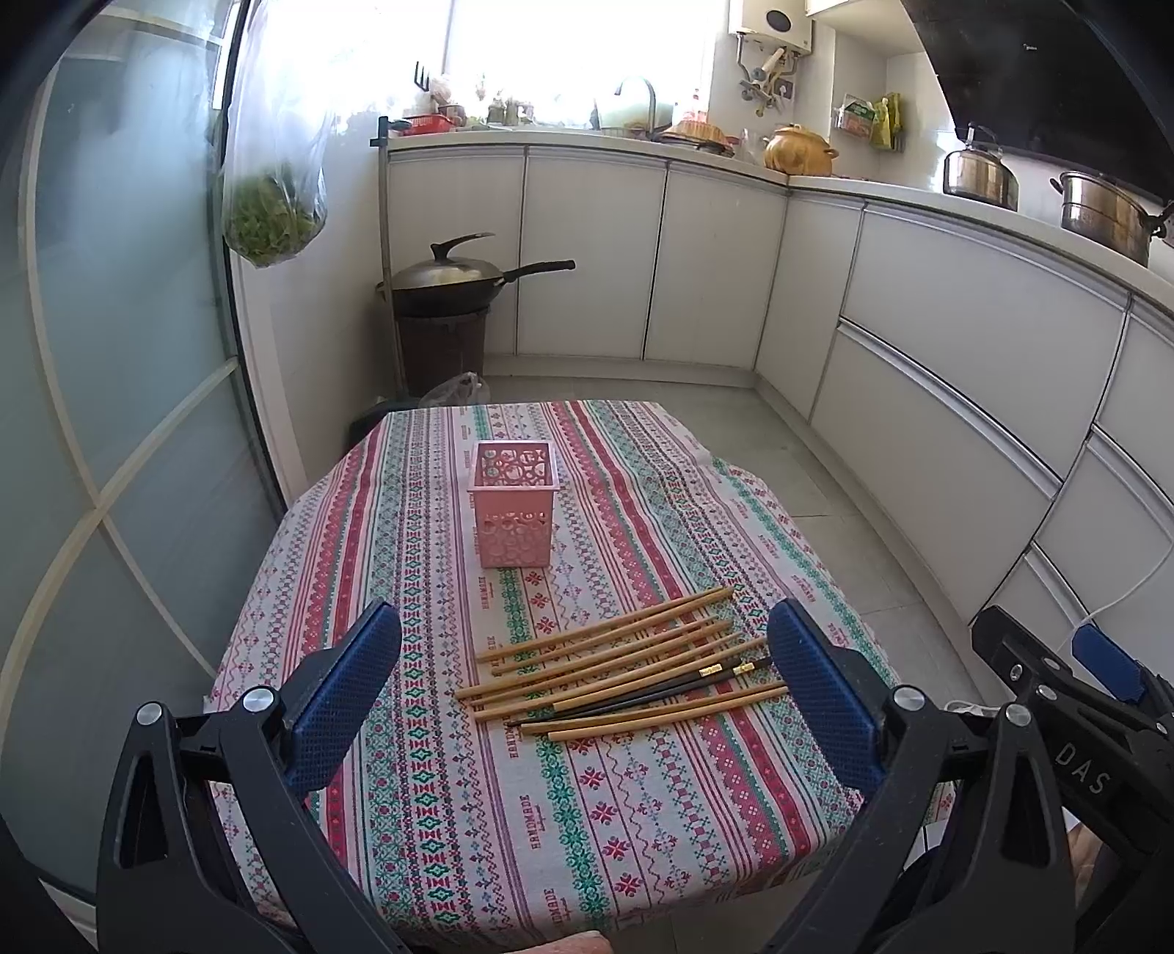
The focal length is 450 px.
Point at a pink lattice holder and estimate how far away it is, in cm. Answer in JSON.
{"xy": [519, 528], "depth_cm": 40.1}
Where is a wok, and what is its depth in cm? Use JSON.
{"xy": [446, 286], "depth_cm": 91.7}
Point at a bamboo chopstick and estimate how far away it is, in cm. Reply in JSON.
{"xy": [698, 710], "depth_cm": 31.0}
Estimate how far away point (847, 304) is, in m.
0.94
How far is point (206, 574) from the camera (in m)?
0.32
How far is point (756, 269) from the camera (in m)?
1.26
